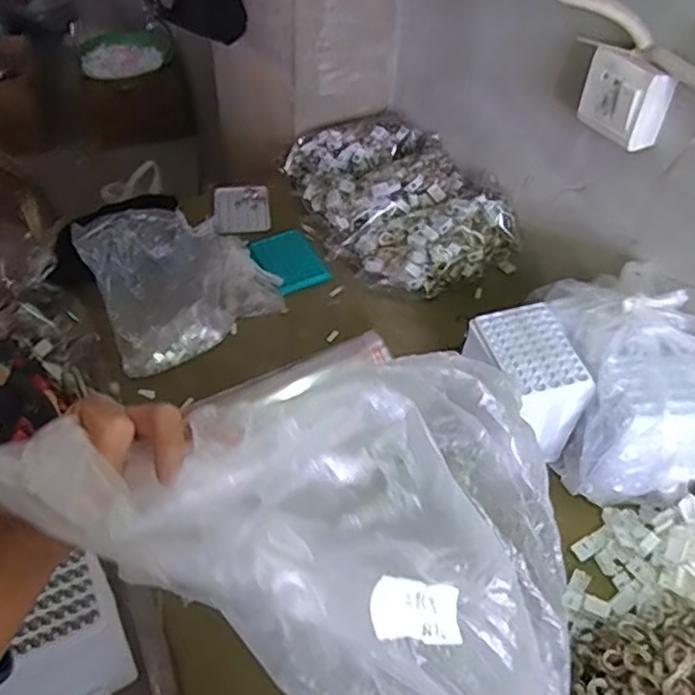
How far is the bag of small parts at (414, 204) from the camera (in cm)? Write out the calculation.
Edge pixels: (310, 130), (474, 279)
True size ≈ 36.2 cm
Size in the image = √((474 − 310)² + (279 − 130)²) = 222 px
Focal length ≈ 650 px
Distance = focal length × true size / size in the image = 650 × 36.2 / 222 = 106.0 cm
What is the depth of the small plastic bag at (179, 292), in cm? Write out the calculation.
Edge pixels: (116, 343), (279, 278)
True size ≈ 23.4 cm
Size in the image = √((279 − 116)² + (343 − 278)²) = 175 px
Distance = focal length × true size / size in the image = 650 × 23.4 / 175 = 86.9 cm
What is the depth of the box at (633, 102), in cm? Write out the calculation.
Edge pixels: (628, 49), (628, 151)
True size ≈ 11.4 cm
Size in the image = 151 − 49 = 102 px
Distance = focal length × true size / size in the image = 650 × 11.4 / 102 = 72.6 cm
